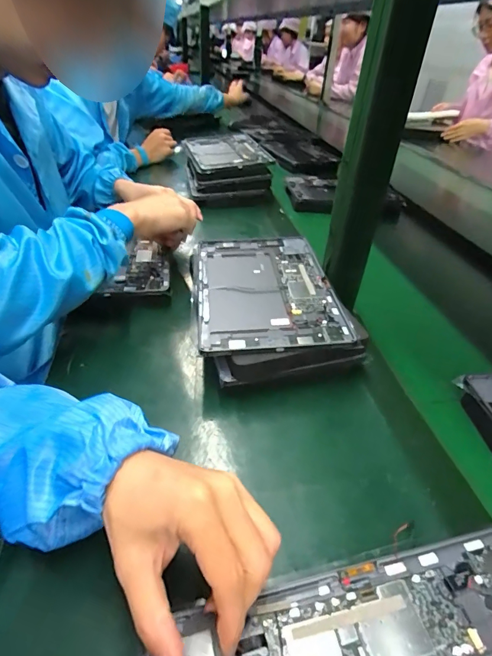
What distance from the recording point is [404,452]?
36.0 centimetres

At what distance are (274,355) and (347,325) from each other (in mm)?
96

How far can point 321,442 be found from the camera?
1.224 feet

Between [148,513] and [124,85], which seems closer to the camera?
[148,513]

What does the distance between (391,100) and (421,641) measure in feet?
3.06

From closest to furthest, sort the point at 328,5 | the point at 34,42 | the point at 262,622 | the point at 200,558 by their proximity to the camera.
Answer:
the point at 200,558, the point at 262,622, the point at 34,42, the point at 328,5

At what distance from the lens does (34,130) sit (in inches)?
21.64

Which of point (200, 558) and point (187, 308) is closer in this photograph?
point (200, 558)

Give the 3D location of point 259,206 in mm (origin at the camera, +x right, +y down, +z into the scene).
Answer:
(30, -263, 820)

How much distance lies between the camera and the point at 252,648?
0.730 feet

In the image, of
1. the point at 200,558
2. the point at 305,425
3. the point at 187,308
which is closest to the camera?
the point at 200,558

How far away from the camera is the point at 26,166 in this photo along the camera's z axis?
541 millimetres

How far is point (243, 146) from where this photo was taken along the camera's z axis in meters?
0.92

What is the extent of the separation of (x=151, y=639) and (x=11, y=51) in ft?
1.94

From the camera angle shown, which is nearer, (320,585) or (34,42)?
(320,585)

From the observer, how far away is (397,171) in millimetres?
1158

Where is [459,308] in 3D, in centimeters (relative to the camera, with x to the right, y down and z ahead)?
(37.3, -3.5, 66.3)

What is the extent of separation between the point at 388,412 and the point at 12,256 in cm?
41.1

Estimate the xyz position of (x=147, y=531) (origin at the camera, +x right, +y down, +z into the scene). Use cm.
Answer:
(-5.3, 11.0, 20.5)

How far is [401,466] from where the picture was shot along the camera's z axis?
349 millimetres

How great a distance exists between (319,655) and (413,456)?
0.19 m

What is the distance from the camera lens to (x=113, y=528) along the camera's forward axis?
0.704ft

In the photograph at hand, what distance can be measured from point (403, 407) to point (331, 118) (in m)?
1.94
